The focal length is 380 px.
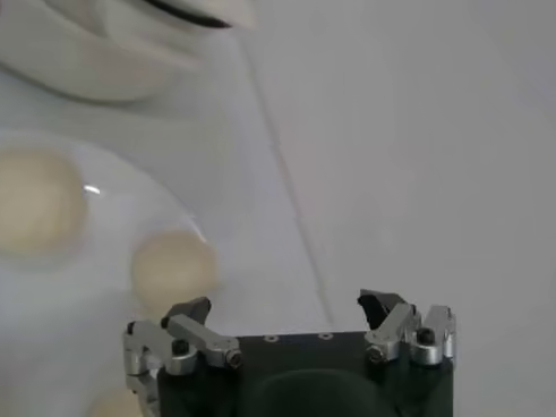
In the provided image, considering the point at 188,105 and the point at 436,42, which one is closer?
the point at 436,42

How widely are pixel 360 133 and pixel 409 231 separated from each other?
0.147 meters

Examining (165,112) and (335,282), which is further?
(335,282)

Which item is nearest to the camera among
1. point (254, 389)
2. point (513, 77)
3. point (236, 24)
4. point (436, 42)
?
point (254, 389)

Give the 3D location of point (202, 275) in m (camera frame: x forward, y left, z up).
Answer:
(0.412, 0.084, -0.074)

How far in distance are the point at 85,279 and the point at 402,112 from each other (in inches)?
16.10

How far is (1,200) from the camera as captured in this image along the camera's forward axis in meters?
0.281

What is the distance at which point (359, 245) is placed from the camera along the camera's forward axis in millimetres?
532

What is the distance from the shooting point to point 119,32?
10.70 inches

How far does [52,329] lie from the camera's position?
11.00 inches

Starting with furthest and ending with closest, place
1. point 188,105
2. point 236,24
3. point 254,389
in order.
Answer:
point 188,105 → point 236,24 → point 254,389

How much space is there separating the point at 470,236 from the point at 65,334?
1.421ft

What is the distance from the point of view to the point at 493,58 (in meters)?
0.425

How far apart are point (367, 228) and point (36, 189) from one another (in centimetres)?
39.4

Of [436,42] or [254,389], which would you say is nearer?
[254,389]

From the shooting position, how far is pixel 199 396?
0.129 m

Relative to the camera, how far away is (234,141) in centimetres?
57.8

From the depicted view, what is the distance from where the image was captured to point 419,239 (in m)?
0.485

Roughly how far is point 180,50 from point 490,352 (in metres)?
0.474

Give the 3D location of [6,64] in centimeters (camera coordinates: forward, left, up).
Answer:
(30.3, 22.5, 11.9)

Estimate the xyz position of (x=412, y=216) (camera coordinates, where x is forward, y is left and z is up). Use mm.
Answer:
(487, -173, -11)

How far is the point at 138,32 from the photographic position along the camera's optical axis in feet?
0.934

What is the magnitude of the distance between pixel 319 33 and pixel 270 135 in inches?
6.49
